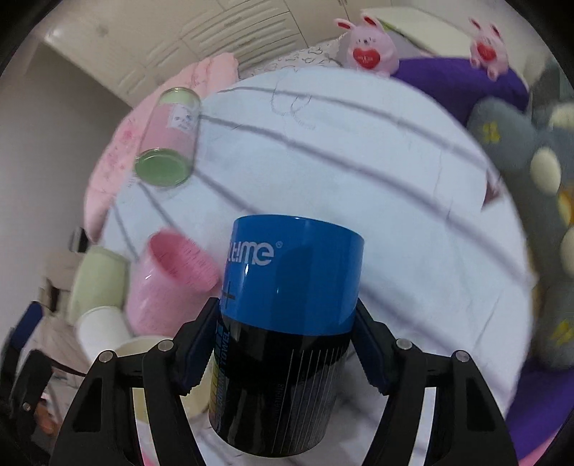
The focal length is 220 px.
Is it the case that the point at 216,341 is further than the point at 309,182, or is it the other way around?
the point at 309,182

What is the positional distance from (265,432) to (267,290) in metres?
0.065

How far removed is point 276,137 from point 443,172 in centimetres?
14.9

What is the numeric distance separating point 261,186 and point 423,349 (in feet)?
0.556

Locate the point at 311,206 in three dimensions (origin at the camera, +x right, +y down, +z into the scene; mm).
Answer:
(20, -28, 156)

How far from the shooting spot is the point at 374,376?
2.72 inches

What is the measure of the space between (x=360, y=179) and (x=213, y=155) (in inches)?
6.38

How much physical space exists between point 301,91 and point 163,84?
4.601ft

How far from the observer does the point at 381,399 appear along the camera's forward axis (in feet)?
0.327

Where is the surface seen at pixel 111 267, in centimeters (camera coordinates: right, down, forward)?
(-20.8, 2.6, 20.7)

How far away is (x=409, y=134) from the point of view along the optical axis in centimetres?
13.8

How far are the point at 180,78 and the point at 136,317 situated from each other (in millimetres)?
1346

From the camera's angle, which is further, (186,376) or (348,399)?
(348,399)

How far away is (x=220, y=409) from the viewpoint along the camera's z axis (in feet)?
0.251

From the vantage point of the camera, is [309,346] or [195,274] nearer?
[309,346]

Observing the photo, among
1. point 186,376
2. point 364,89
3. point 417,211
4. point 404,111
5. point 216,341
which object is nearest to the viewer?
point 186,376

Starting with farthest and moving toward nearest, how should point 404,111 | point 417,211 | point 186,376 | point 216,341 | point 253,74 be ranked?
point 253,74 > point 404,111 > point 417,211 > point 216,341 > point 186,376

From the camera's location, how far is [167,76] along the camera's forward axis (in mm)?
1251

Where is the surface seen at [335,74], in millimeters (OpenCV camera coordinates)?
(59, -193, 189)

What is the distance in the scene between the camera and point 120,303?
216 mm

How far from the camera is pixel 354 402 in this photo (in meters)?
0.106

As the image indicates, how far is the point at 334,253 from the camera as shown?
85 mm

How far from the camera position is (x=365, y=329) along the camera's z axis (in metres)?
0.085
